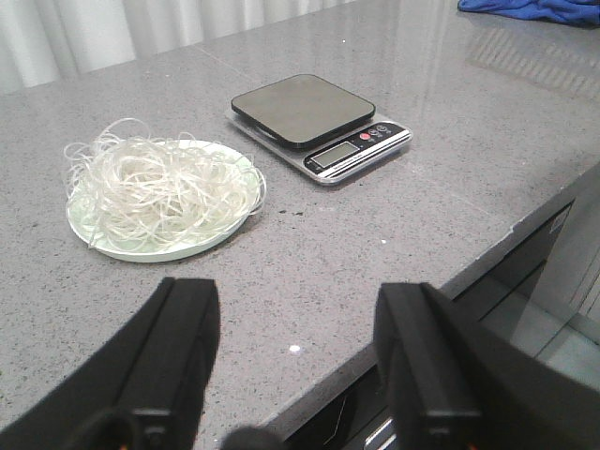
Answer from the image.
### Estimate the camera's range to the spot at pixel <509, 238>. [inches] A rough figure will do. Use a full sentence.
The camera is separated from the spot at pixel <509, 238> by 17 in.

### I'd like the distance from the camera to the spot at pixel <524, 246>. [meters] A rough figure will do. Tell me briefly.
The spot at pixel <524, 246> sits 0.48 m from the camera.

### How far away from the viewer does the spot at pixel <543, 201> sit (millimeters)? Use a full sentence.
In camera coordinates, the spot at pixel <543, 201> has a depth of 470 mm.

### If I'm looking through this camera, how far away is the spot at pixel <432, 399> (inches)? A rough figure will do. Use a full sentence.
The estimated depth of the spot at pixel <432, 399> from the camera is 3 in.

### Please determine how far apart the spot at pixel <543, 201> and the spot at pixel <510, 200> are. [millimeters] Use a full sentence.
The spot at pixel <510, 200> lies at a distance from the spot at pixel <543, 201> of about 33 mm.

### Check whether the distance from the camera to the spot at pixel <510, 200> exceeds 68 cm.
Nope.

